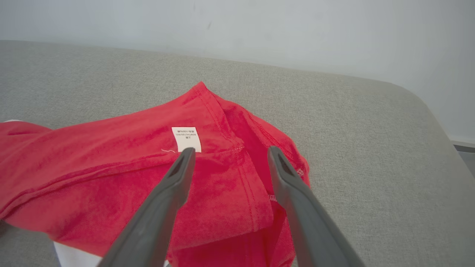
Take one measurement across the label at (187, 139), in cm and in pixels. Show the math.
True size ≈ 2.6 cm
Edges: (175, 139), (199, 139)
Size in pixels = 199 - 175 = 24 px
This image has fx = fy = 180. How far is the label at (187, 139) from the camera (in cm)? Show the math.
Depth = focal length * true size / size in pixels = 180 * 2.6 / 24 = 19.5 cm
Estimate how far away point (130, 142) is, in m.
0.195
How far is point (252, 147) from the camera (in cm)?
21.5
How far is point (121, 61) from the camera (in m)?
0.317
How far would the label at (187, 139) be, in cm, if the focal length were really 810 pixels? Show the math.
Depth = focal length * true size / size in pixels = 810 * 2.6 / 24 = 87.8 cm
